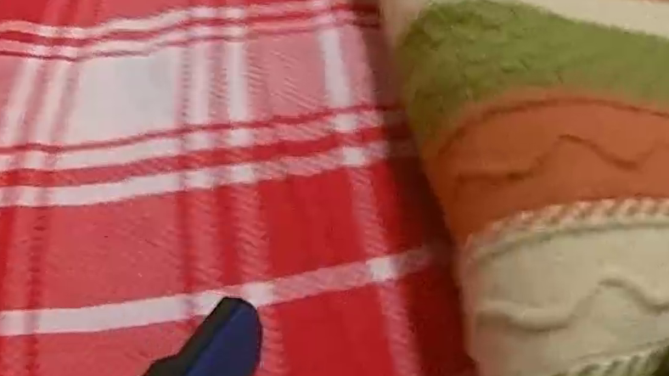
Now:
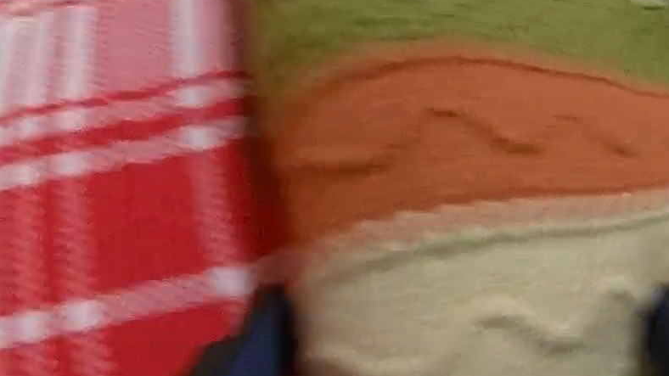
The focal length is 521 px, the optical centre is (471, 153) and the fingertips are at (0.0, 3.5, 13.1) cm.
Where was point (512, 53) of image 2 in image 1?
[617, 97]
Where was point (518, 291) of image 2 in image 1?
[627, 263]
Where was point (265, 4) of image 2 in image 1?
[418, 51]
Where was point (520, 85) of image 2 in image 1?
[625, 121]
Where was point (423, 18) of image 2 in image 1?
[549, 68]
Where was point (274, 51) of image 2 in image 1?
[433, 88]
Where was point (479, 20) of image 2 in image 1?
[590, 70]
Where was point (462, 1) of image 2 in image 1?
[576, 54]
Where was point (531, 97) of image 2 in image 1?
[633, 130]
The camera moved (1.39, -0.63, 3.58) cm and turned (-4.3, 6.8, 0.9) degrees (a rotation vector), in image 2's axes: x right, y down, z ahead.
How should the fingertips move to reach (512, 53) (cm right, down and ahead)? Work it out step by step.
In image 1: (617, 97)
Lens distortion: too large to triangulate
Estimated depth ~ 12.2 cm
Right of the camera = (x - centre x) * depth / focal length = (512 - 471) * 12.2 / 521 = 1.0 cm
Down from the camera = (y - centre y) * depth / focal length = (53 - 153) * 12.2 / 521 = -2.3 cm
Offset = (right, down, depth) - fingertips = (1.0, -2.3, 12.2) - (0.0, 3.5, 13.1) = (1.0, -5.8, -0.9) cm
If I closed now, would that point be between the fingertips? no
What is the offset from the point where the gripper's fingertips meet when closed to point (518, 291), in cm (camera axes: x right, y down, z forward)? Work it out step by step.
In image 1: (627, 263)
Lens distortion: small
Corrected for the turn = (627, 263) rotated by (4.3, -6.8, -0.9) degrees = (561, 218)
Parallax in y = 218 - 291 = -73 px
Pixels from centre = 218 - 153 = 65 px
Depth = (focal length * move down - pixels from centre * move ahead) / parallax = (521 * (-0.63) - 65 * 3.58) / (-73) = (-328.23 - 232.7) / (-73) = -560.93 / (-73) = 7.7 cm
Right of the camera = (x - centre x) * depth / focal length = (518 - 471) * 7.7 / 521 = 0.7 cm
Down from the camera = (y - centre y) * depth / focal length = (291 - 153) * 7.7 / 521 = 2.0 cm
Offset = (right, down, depth) - fingertips = (0.7, 2.0, 7.7) - (0.0, 3.5, 13.1) = (0.7, -1.5, -5.4) cm
If I closed now, would that point be between the fingertips? no
